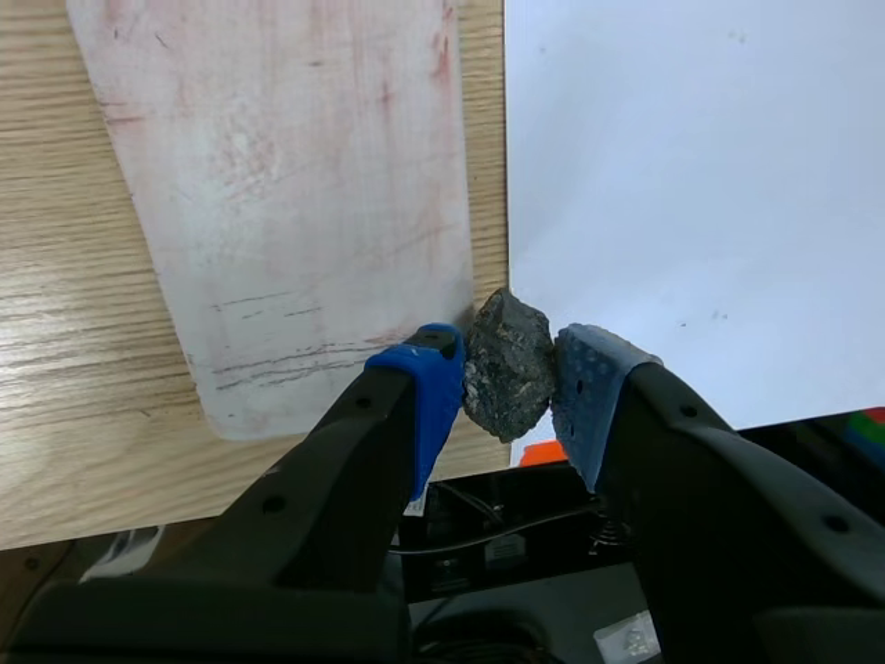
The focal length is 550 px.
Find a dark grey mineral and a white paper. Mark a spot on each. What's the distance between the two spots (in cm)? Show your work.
Dark grey mineral: pixel (508, 370), depth ~ 12.9 cm
White paper: pixel (696, 141), depth ~ 12.1 cm
Difference in the image plane ~ 6.6 cm
Depth difference = 12.9 - 12.1 = 0.8 cm
Total distance = sqrt(difference in the image plane**2 + depth difference**2) = sqrt(6.6**2 + 0.8**2) = 6.6 cm
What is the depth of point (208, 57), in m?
0.087
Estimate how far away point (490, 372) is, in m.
0.132
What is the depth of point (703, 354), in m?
0.147
